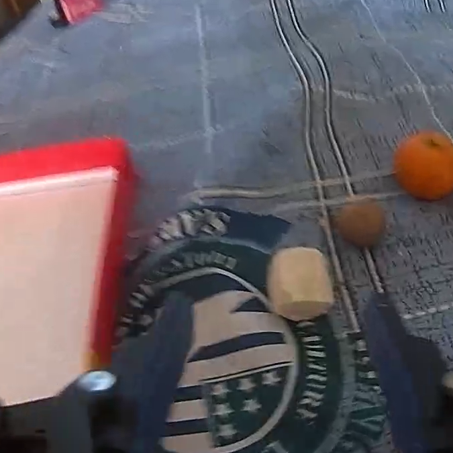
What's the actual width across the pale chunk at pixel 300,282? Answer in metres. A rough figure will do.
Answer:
0.03 m
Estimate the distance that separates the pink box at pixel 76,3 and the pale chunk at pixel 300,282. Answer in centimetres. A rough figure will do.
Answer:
41 cm
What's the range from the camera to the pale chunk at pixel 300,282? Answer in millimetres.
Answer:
159 mm
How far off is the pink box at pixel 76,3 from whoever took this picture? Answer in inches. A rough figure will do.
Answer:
15 in
